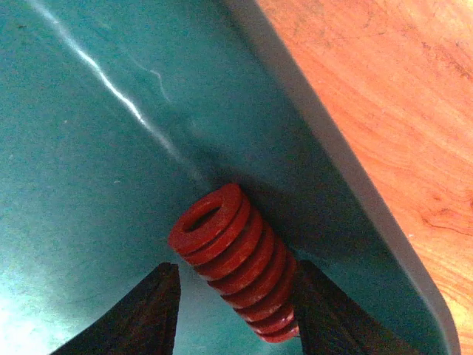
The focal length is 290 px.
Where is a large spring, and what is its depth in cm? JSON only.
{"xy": [222, 236], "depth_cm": 8.4}
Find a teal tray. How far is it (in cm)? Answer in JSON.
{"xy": [145, 103], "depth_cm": 9.2}
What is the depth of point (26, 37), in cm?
8.2
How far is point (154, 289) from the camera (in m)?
0.072
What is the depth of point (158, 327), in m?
0.078
